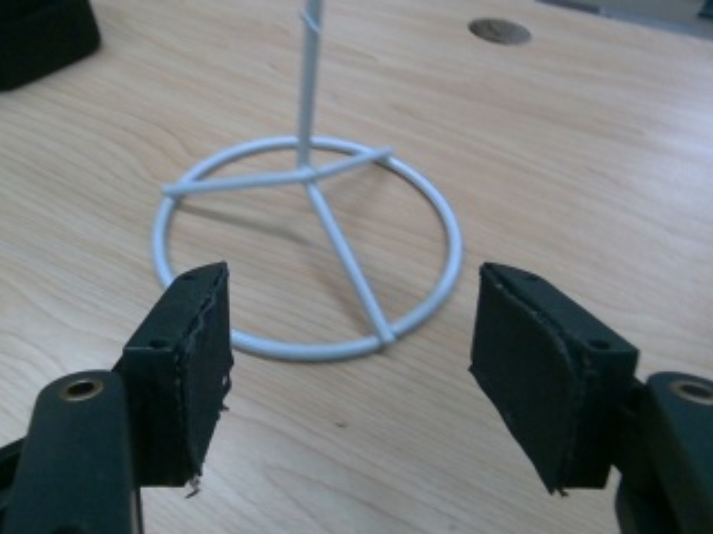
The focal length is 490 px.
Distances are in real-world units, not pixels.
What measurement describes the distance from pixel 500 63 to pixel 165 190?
258mm

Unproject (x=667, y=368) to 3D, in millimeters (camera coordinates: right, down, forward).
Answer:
(117, 38, 193)

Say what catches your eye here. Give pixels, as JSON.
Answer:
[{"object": "wire rack", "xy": [348, 263]}]

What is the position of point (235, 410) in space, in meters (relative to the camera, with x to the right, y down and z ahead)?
(-0.041, 0.048, 0.160)

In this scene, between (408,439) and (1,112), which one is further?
(1,112)

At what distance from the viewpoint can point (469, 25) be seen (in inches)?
15.58

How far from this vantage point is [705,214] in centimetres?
26.0

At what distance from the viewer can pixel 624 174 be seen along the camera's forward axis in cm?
27.6

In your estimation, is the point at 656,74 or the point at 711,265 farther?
the point at 656,74

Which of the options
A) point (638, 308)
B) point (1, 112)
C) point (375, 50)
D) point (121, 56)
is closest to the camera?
point (638, 308)

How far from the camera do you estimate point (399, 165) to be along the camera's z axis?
0.253 meters

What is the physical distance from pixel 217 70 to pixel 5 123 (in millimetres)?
129

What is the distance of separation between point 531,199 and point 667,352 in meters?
0.093

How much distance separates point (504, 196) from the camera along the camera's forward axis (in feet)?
0.828

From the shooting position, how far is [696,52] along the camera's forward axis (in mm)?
397

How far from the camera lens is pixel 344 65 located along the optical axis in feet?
1.080

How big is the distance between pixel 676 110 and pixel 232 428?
34.0cm

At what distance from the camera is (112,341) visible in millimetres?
171
